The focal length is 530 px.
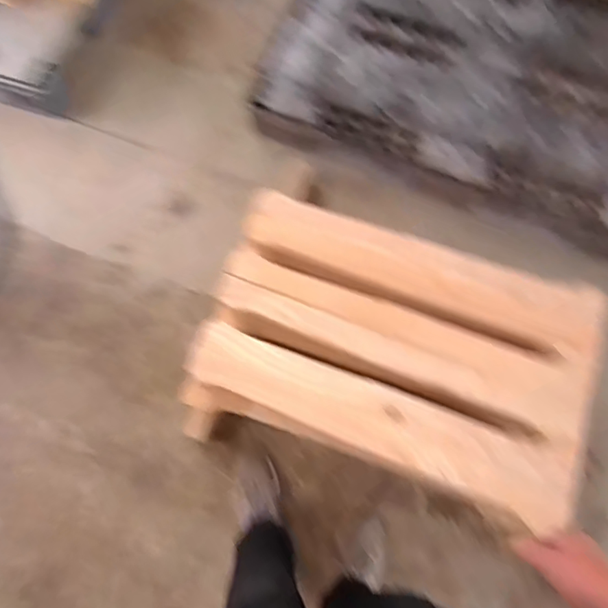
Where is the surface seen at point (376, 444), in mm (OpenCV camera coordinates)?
(133, 259, 1018)

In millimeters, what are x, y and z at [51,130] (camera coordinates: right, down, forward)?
(-768, -530, 1523)

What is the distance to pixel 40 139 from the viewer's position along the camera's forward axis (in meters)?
1.522

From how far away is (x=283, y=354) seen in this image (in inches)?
41.02

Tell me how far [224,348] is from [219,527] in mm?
557

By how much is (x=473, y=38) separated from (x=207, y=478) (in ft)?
5.111

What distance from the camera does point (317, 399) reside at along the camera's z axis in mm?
1033

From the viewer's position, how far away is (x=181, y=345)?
4.690 ft

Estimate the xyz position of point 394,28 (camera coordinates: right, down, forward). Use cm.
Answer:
(27.8, -85.7, 158.6)

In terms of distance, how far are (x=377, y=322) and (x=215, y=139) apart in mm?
859

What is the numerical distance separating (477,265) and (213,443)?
30.19 inches

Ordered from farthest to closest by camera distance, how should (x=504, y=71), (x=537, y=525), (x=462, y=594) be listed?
(x=504, y=71) → (x=462, y=594) → (x=537, y=525)

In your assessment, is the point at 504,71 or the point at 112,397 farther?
the point at 504,71

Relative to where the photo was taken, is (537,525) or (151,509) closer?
(537,525)

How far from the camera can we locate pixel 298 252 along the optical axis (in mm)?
1108

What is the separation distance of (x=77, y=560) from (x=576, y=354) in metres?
1.248

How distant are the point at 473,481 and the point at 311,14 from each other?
4.550 feet

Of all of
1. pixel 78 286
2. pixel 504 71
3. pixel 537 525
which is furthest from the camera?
pixel 504 71

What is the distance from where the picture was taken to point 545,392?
1089 millimetres

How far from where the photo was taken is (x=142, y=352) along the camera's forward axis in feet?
4.682

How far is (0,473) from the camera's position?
4.401 ft

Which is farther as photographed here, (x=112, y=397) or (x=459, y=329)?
(x=112, y=397)

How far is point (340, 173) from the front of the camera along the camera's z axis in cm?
155.1
